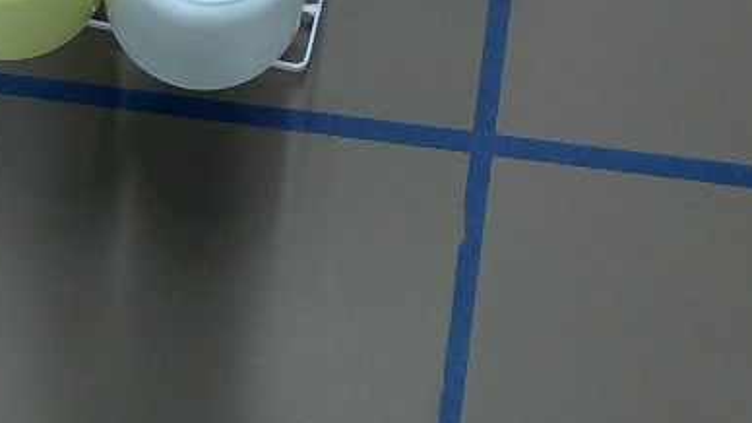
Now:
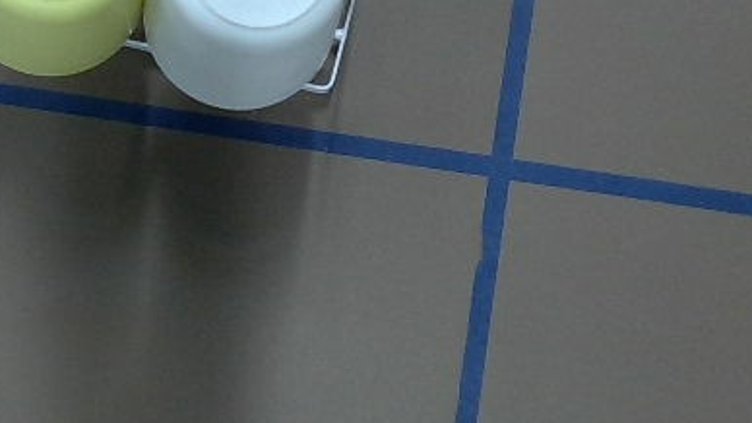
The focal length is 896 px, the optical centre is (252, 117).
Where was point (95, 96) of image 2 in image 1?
[65, 79]
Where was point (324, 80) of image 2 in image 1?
[297, 57]
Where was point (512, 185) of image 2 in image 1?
[495, 161]
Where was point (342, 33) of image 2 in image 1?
[315, 9]
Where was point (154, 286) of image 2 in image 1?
[129, 273]
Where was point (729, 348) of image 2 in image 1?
[721, 323]
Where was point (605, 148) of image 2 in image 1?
[590, 120]
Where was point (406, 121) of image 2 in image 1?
[384, 97]
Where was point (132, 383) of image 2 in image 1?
[110, 372]
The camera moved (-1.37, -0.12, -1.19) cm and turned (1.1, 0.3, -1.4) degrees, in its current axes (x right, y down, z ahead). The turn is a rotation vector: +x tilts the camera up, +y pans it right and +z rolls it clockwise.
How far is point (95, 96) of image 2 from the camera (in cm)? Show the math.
Match in image 1: (65, 79)
Lens distortion: small
Corrected for the turn = (65, 79) rotated by (-1.1, -0.3, 1.4) degrees = (61, 92)
Shift in x = 61 - 95 = -34 px
Pixels from centre = 61 - 252 = -191 px
Depth = (focal length × move right - pixels from centre × move ahead) / shift = (896 × (-1.37) - (-191) × (-1.19)) / (-34) = (-1227.52 - 227.29) / (-34) = -1454.81 / (-34) = 42.8 cm
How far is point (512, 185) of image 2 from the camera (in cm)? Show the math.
Match in image 1: (495, 161)
Lens distortion: small
Corrected for the turn = (495, 161) rotated by (-1.1, -0.3, 1.4) degrees = (489, 184)
Shift in x = 489 - 512 = -23 px
Pixels from centre = 489 - 252 = 237 px
Depth = (focal length × move right - pixels from centre × move ahead) / shift = (896 × (-1.37) - 237 × (-1.19)) / (-23) = (-1227.52 - (-282.03)) / (-23) = -945.49 / (-23) = 41.1 cm
